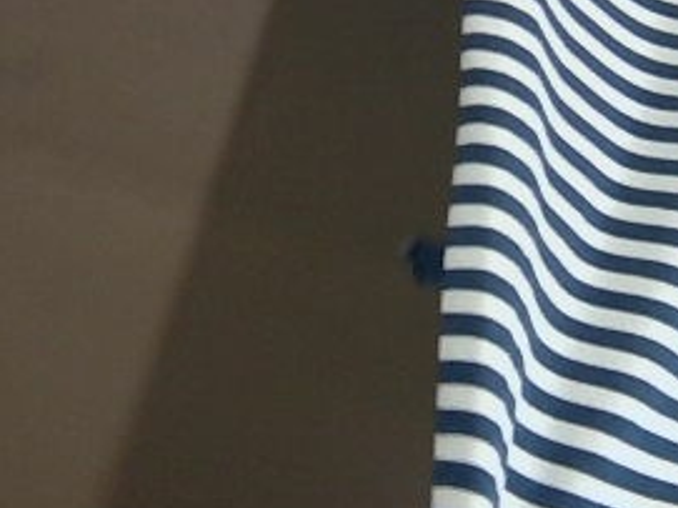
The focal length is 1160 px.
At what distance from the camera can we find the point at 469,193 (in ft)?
0.617

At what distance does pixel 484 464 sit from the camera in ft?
0.577

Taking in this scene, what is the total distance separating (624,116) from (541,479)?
7.1cm

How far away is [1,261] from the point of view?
0.257 m

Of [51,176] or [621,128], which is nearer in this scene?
[621,128]

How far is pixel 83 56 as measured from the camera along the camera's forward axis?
25.7 cm

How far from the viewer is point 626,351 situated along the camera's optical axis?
0.693 feet

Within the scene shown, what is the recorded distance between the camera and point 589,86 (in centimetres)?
22.2

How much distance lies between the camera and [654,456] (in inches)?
8.25

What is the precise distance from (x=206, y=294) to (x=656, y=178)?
0.100 metres

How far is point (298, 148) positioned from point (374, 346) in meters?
0.046

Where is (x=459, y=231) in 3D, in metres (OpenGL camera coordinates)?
(0.019, 0.004, -0.188)

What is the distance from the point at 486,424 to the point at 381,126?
0.095 meters

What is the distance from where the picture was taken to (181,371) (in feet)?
0.847

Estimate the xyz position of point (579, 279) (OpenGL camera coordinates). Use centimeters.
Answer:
(4.4, -0.4, -21.2)

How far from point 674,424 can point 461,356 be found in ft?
0.174

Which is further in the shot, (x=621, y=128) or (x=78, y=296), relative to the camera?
(x=78, y=296)

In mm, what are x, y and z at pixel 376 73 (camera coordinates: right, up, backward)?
(8, 40, -254)

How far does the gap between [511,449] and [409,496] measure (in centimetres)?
6.2

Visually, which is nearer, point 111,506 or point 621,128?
point 621,128

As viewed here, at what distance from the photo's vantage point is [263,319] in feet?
0.847
